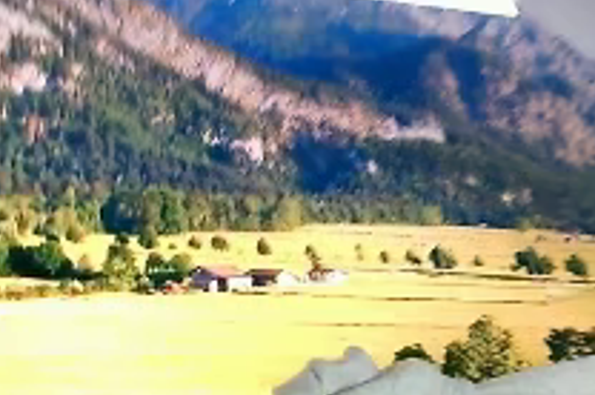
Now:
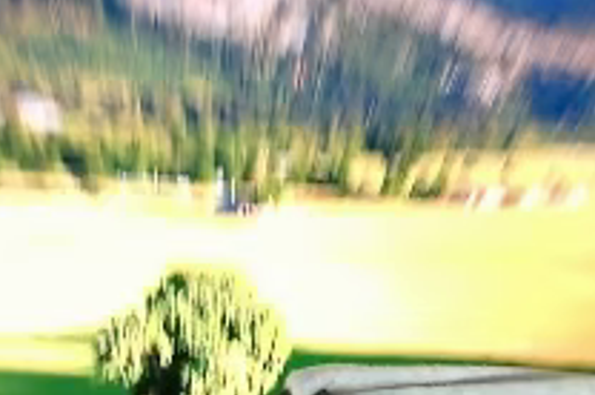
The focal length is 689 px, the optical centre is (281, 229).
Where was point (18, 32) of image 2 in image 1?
out of view
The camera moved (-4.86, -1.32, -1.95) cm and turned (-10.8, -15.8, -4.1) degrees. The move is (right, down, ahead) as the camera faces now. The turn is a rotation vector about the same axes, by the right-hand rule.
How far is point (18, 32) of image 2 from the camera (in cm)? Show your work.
Match in image 1: out of view, so can't triangulate
Estimated depth ≈ 41.4 cm
